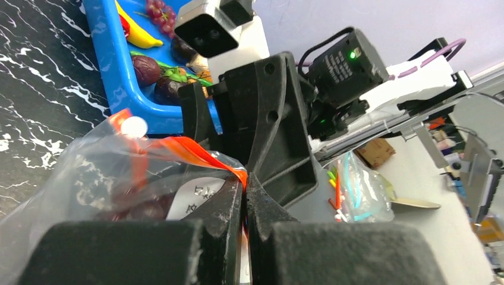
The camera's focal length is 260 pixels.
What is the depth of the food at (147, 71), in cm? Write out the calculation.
Actual span ≈ 5.0 cm
Opposite edges: (143, 55), (151, 84)
Span in the image = √((151 - 143)² + (84 - 55)²) = 30 px
Depth = focal length · actual span / span in the image = 260 · 5.0 / 30 = 43.3 cm
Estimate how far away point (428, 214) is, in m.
2.256
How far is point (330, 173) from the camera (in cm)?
92.3
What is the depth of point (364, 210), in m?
0.901
